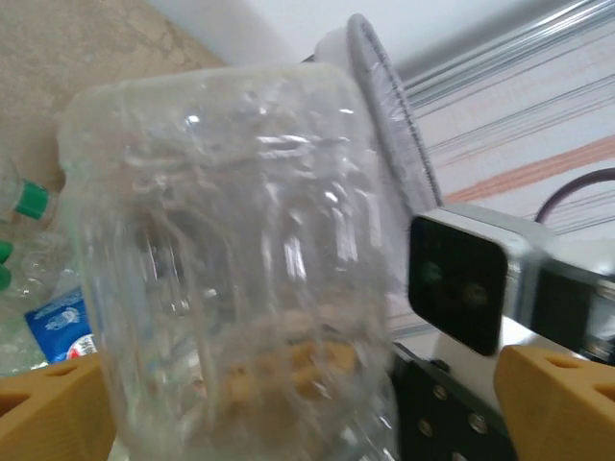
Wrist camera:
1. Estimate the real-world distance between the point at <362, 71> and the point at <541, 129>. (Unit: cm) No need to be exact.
59 centimetres
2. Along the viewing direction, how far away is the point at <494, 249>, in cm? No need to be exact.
11 centimetres
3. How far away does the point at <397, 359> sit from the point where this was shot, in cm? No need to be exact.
15 centimetres
